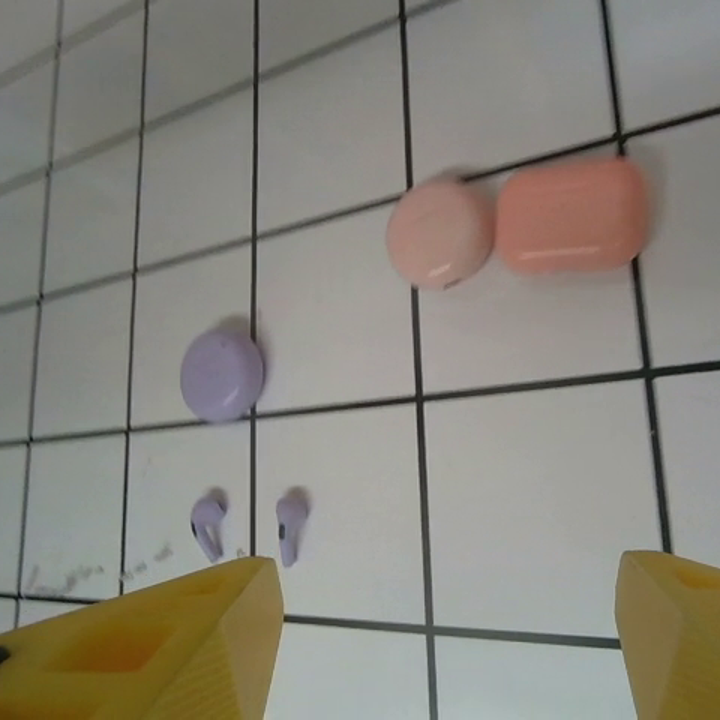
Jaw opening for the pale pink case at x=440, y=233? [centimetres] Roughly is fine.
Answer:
approximately 5 centimeters
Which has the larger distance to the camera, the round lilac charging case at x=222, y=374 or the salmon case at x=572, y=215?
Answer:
the round lilac charging case
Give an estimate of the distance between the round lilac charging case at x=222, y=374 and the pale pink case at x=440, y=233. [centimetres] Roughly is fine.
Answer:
approximately 13 centimeters
